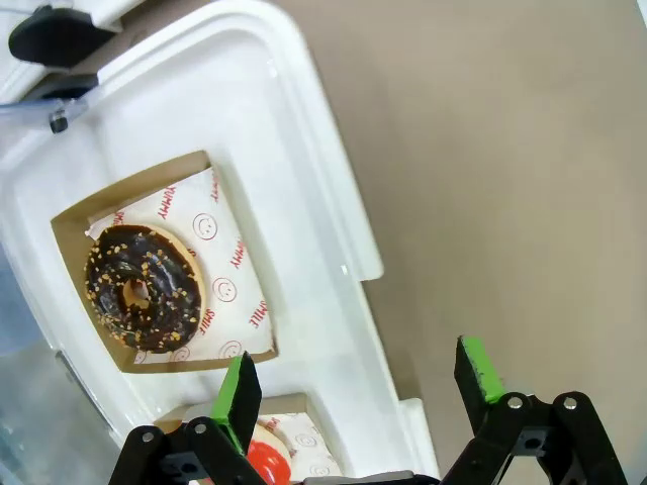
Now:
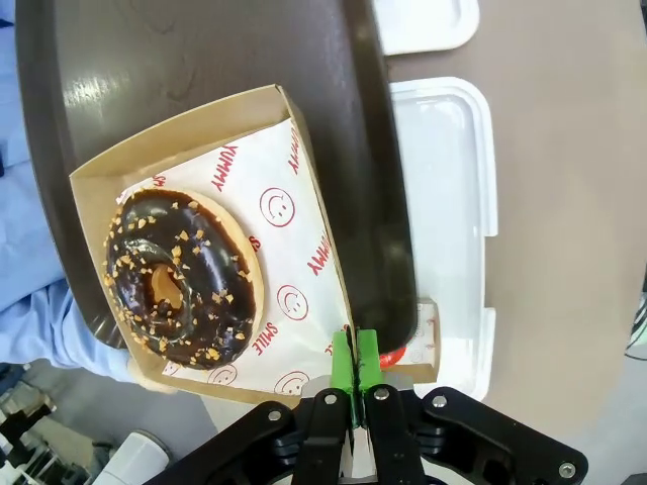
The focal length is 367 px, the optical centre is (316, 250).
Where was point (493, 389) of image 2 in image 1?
hidden
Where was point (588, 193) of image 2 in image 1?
[593, 122]
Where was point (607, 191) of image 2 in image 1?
[619, 114]
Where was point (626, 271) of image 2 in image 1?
out of view
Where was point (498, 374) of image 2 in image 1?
hidden
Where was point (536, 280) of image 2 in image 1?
[536, 295]
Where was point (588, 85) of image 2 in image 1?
out of view
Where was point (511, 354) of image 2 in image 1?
hidden
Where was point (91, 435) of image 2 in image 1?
out of view
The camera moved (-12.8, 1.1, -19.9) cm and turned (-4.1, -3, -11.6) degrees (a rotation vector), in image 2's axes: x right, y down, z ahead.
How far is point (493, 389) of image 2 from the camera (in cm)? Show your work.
Match in image 1: hidden, so can't triangulate
Depth by eye ~ 50.7 cm
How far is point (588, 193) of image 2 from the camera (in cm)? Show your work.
Match in image 1: (593, 122)
Lens distortion: too large to triangulate
Depth by eye ~ 38.6 cm
